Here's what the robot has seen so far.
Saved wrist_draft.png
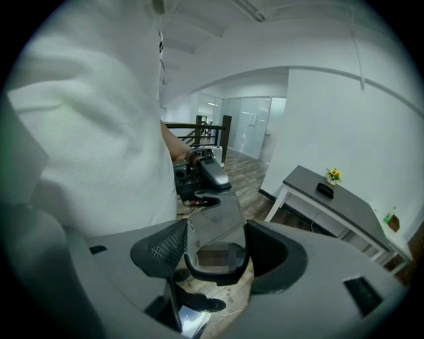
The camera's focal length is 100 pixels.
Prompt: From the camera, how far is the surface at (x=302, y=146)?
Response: 1.05 metres

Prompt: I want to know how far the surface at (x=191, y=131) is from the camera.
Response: 3.20 metres

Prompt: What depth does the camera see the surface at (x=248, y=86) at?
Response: 2.95 metres

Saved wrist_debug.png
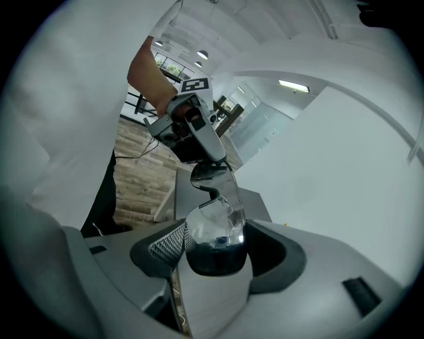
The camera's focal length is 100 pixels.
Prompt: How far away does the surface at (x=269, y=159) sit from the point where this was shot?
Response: 0.93 metres

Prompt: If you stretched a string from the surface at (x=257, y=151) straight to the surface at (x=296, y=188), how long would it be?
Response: 2.76 metres

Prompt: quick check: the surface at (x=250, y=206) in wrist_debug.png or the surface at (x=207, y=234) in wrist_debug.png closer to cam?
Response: the surface at (x=207, y=234) in wrist_debug.png

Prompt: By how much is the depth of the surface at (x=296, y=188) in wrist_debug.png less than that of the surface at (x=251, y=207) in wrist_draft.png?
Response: 0.74 metres

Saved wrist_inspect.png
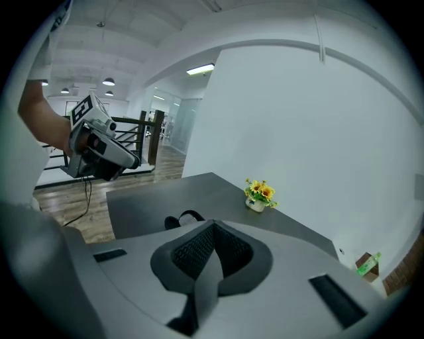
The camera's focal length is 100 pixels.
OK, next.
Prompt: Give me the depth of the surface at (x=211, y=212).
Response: 0.46 metres

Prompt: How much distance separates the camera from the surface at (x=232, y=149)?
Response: 0.81 metres

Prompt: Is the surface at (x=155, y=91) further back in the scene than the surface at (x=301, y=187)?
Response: yes

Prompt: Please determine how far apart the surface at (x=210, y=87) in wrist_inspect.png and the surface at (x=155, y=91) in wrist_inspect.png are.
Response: 3.67 metres

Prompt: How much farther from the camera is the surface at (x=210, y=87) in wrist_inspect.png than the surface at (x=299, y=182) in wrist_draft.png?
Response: 0.14 metres

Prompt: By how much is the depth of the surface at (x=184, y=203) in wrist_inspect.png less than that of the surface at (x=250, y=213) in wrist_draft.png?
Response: 0.85 metres

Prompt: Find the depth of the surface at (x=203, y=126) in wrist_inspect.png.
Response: 0.95 metres

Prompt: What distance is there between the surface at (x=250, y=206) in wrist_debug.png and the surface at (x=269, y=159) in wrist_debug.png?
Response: 0.53 metres

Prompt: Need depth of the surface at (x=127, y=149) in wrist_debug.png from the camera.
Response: 1.09 metres

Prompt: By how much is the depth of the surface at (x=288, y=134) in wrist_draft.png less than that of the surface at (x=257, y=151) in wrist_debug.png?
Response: 2.01 metres

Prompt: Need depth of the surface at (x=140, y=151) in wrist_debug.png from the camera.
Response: 1.22 metres

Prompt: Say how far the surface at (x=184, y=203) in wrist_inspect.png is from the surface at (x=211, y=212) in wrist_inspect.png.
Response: 0.13 metres

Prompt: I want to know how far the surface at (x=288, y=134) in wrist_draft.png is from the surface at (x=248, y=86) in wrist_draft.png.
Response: 3.11 metres

